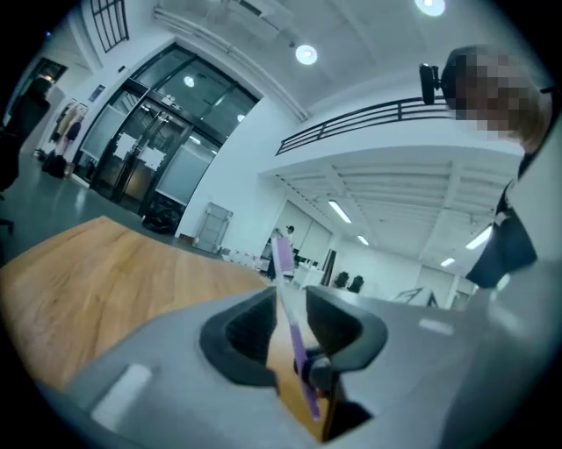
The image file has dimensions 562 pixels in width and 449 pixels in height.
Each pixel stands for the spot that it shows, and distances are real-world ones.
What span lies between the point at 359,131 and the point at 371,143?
34.6cm

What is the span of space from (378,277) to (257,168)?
17.695ft

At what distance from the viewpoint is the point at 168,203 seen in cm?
223.9

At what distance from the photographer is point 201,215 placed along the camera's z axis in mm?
2508

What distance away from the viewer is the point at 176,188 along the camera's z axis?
231.3 centimetres

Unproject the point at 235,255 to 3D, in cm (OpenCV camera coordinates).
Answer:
(-109.6, 74.7, 292.4)

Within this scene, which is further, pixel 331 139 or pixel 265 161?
pixel 265 161

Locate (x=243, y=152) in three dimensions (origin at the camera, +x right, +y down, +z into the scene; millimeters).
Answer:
(-902, -1637, 2749)

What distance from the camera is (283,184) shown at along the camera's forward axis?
11.504 ft

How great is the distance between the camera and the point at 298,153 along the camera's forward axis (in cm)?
222.6

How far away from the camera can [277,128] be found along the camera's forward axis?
304.2cm

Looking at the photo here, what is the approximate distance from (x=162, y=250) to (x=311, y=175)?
2.683m

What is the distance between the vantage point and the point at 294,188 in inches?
145.03

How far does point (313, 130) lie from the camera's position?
245.2cm

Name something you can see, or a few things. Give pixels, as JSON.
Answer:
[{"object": "toothbrush", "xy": [283, 257]}]

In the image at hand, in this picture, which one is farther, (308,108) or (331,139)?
(308,108)

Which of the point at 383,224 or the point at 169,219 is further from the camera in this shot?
the point at 383,224

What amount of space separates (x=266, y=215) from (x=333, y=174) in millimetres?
1948
